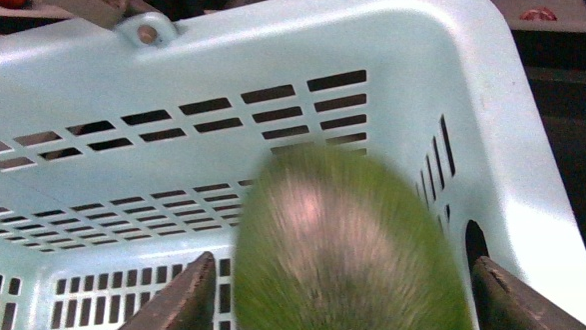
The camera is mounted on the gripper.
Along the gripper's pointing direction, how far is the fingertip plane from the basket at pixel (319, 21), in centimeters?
7.7
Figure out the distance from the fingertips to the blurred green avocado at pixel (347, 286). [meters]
0.010
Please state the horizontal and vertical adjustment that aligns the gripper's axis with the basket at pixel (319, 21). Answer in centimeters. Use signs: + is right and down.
[-0.4, -4.7]
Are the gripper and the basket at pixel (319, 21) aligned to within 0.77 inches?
no
